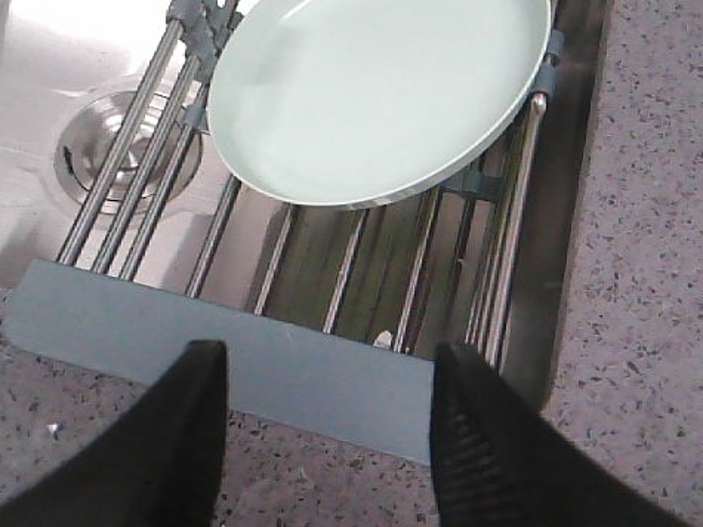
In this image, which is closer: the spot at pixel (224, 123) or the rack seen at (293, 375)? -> the rack seen at (293, 375)
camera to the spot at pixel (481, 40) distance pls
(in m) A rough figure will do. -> 0.35 meters
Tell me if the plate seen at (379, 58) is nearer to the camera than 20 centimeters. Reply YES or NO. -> NO
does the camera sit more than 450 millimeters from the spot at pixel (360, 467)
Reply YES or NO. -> NO
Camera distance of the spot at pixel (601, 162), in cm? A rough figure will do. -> 29 centimeters
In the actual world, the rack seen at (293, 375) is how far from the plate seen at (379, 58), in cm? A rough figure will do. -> 20 centimeters
